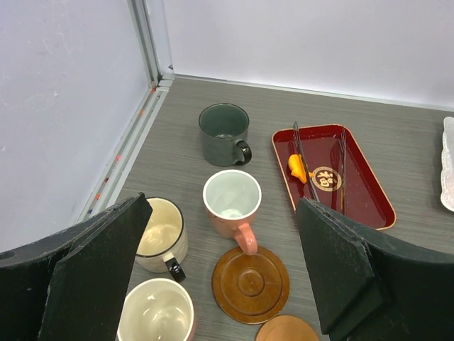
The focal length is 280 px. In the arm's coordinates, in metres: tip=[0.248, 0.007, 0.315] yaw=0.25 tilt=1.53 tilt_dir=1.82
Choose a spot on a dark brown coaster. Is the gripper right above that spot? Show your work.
Dark brown coaster: at (250, 283)
Going straight down, the gripper lands at: (223, 315)
Gap right in the image ≈ 0.037 m
Gap up in the image ≈ 0.037 m
Image right, in the arm's axes = (cos(yaw), sin(yaw)) = (cos(0.25), sin(0.25)) = (0.969, 0.247)
Image up, in the arm's axes = (-sin(yaw), cos(yaw)) = (-0.247, 0.969)
Move = gap right * image right + gap up * image up = 0.037 * (0.969, 0.247) + 0.037 * (-0.247, 0.969) = (0.027, 0.045) m
Target = tip + move = (0.248, 0.007) + (0.027, 0.045) = (0.275, 0.052) m
Length of the move = sqrt(0.027^2 + 0.045^2) = 0.052 m
Lined up (within 0.02 m)? 0.052 >= 0.02, so no
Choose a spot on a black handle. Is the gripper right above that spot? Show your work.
Black handle: at (174, 269)
Going straight down, the gripper lands at: (223, 315)
Gap right in the image ≈ -0.062 m
Gap up in the image ≈ 0.041 m
Image right, in the arm's axes = (cos(yaw), sin(yaw)) = (cos(0.25), sin(0.25)) = (0.969, 0.247)
Image up, in the arm's axes = (-sin(yaw), cos(yaw)) = (-0.247, 0.969)
Move = gap right * image right + gap up * image up = -0.062 * (0.969, 0.247) + 0.041 * (-0.247, 0.969) = (-0.070, 0.024) m
Target = tip + move = (0.248, 0.007) + (-0.070, 0.024) = (0.178, 0.031) m
Length of the move = sqrt((-0.070)^2 + 0.024^2) = 0.074 m
Lined up (within 0.02 m)? 0.074 >= 0.02, so no
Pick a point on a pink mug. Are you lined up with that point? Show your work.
Pink mug: at (232, 202)
Going straight down, the gripper lands at: (223, 315)
Gap right in the image ≈ 0.014 m
Gap up in the image ≈ 0.160 m
Image right, in the arm's axes = (cos(yaw), sin(yaw)) = (cos(0.25), sin(0.25)) = (0.969, 0.247)
Image up, in the arm's axes = (-sin(yaw), cos(yaw)) = (-0.247, 0.969)
Move = gap right * image right + gap up * image up = 0.014 * (0.969, 0.247) + 0.160 * (-0.247, 0.969) = (-0.026, 0.158) m
Target = tip + move = (0.248, 0.007) + (-0.026, 0.158) = (0.222, 0.165) m
Length of the move = sqrt((-0.026)^2 + 0.158^2) = 0.160 m
Lined up (within 0.02 m)? 0.160 >= 0.02, so no
